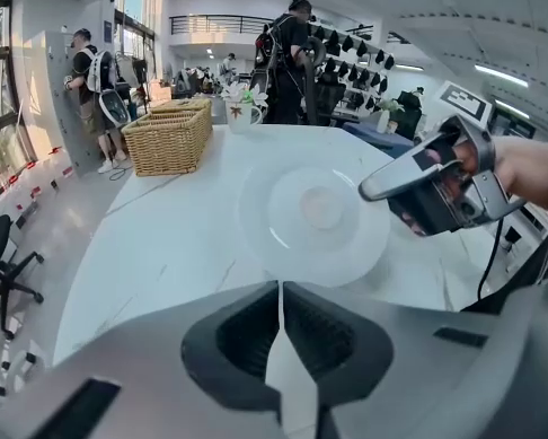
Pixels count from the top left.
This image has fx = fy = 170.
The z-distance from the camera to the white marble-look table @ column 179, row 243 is 181 millimetres.
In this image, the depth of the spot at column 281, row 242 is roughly 152 millimetres.
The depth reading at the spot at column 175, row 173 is 281 millimetres.
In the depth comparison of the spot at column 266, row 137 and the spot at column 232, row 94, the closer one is the spot at column 232, row 94.
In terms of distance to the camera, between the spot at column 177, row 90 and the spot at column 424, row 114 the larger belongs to the spot at column 424, row 114.
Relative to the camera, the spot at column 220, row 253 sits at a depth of 178 millimetres.
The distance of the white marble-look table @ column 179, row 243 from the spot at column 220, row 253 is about 50 millimetres.
